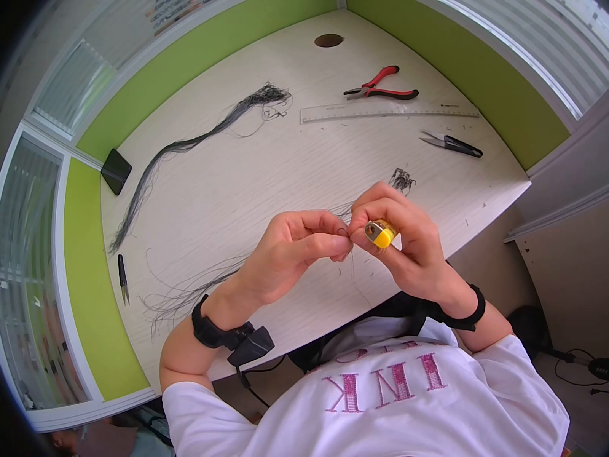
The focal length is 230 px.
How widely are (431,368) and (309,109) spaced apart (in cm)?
39.4

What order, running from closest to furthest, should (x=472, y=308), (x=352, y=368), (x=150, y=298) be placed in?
1. (x=472, y=308)
2. (x=352, y=368)
3. (x=150, y=298)

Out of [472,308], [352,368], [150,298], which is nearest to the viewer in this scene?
[472,308]

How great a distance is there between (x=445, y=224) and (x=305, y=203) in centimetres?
19.1

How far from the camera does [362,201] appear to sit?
191 millimetres

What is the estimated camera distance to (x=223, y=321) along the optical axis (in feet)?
0.744

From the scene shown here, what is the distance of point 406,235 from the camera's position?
0.170 meters

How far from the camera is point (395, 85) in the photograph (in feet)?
1.043

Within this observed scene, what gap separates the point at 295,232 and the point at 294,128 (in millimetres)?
206

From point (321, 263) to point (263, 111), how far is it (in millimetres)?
270

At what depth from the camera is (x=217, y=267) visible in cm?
32.5

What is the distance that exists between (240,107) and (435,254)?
387mm

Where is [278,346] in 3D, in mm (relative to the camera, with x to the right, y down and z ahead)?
(-37, 157, 284)

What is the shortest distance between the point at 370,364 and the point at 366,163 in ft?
0.858

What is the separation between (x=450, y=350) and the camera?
0.210 meters

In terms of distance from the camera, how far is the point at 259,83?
38.4 cm

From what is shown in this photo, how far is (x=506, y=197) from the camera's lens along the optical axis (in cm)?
25.2

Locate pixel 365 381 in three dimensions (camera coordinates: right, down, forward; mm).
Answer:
(65, 173, 216)

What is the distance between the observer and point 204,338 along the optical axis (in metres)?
0.230

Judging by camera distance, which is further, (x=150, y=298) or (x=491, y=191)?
(x=150, y=298)

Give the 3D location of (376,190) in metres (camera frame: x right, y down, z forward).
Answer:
(0.059, -0.032, 0.186)

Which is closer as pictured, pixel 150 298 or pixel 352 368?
pixel 352 368
